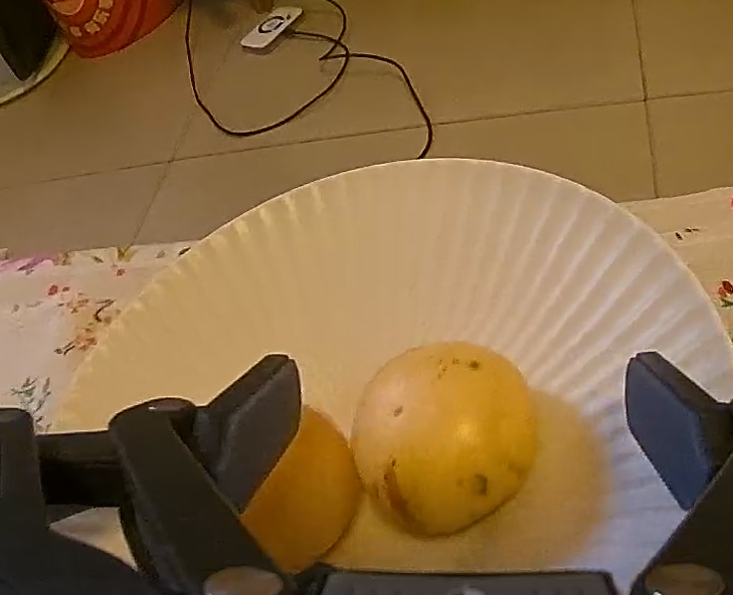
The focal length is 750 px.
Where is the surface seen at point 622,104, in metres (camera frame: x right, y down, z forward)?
(0.266, -0.199, 0.729)

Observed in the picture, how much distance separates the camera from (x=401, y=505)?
18.1cm

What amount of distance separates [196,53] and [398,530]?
1.015 meters

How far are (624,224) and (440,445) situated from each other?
7.7 centimetres

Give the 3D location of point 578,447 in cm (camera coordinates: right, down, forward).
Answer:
(5.3, 3.9, 18.4)

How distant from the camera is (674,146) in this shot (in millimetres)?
673

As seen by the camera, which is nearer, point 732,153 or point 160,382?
point 160,382

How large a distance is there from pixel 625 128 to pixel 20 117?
1022 mm

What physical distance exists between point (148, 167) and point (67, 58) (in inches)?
18.97

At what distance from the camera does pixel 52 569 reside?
61 millimetres

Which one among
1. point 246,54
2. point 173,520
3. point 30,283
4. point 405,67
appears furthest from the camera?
point 246,54

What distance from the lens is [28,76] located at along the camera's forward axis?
4.020 ft

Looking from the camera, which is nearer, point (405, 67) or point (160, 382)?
point (160, 382)

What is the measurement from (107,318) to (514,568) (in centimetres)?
19.5

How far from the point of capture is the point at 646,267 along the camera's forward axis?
0.604ft

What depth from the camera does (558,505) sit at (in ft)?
0.590

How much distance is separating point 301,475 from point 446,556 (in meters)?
0.045

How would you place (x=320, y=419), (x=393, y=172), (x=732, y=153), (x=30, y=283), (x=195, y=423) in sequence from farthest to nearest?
(x=732, y=153)
(x=30, y=283)
(x=393, y=172)
(x=320, y=419)
(x=195, y=423)

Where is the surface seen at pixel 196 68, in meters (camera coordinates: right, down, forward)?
(-0.257, -0.330, 1.053)

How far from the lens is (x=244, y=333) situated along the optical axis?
9.91 inches

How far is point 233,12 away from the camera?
1.110 metres

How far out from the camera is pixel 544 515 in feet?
0.596

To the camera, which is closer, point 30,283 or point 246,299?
point 246,299
